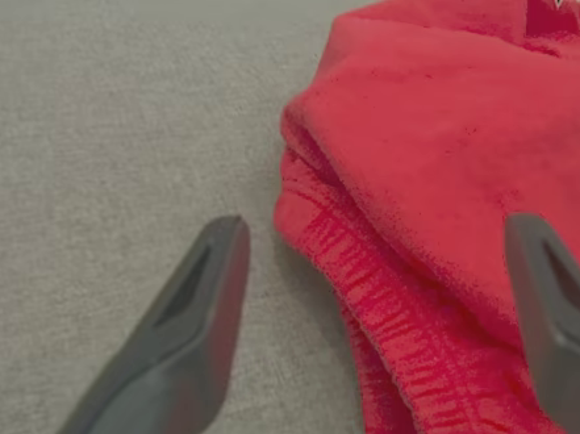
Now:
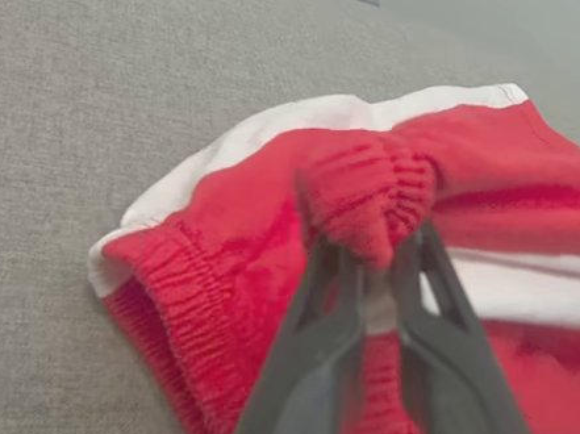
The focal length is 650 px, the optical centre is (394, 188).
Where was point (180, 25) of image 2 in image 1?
[96, 40]
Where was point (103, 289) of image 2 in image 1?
moved
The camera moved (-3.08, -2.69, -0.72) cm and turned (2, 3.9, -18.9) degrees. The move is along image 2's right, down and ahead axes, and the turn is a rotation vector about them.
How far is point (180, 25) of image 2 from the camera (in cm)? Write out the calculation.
In image 1: (96, 40)
Lens distortion: small
Corrected for the turn = (96, 40) rotated by (-2, -3.9, 18.9) degrees = (107, -38)
Shift in x = 107 - 180 = -73 px
Pixels from centre = 107 - 394 = -287 px
Depth = (focal length * move right - pixels from centre * move ahead) / shift = (650 * (-3.08) - (-287) * (-0.72)) / (-73) = (-2002 - 206.64) / (-73) = -2208.64 / (-73) = 30.3 cm
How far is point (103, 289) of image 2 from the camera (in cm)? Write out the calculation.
In image 1: it moved, so can't triangulate
Estimated depth ≈ 18.0 cm
